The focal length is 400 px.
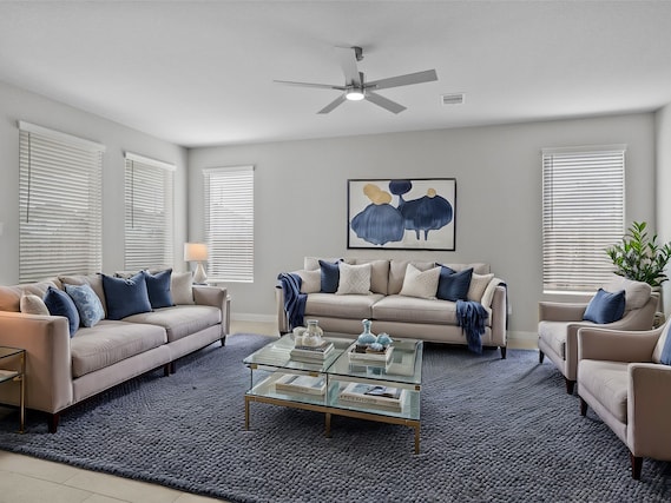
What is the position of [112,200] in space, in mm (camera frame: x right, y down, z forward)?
(-2694, -614, 4956)

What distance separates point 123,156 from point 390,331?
3.93m

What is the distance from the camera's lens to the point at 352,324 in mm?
4602

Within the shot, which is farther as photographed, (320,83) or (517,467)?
(320,83)

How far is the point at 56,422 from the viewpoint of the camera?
260 centimetres

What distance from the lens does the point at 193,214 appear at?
641cm

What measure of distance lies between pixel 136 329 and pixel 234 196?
3.24 metres

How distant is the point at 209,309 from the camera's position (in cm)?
437

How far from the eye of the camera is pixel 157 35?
115 inches

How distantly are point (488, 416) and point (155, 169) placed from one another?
518cm

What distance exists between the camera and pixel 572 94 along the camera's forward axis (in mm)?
3924

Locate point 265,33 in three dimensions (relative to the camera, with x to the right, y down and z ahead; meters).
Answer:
(-0.49, -1.55, 2.86)

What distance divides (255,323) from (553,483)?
4.60m

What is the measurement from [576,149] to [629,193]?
0.80m

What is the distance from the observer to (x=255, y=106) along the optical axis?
174 inches

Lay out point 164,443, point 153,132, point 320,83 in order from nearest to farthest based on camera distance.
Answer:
point 164,443
point 320,83
point 153,132

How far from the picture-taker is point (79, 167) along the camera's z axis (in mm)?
4522

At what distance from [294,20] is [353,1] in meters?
0.44

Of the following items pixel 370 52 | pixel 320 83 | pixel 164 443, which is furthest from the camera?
pixel 320 83

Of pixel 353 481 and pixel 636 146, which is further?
pixel 636 146

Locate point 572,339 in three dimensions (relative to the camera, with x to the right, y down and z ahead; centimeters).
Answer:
(182, 68, 302)

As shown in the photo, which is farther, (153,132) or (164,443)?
(153,132)

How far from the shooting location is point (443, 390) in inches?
128
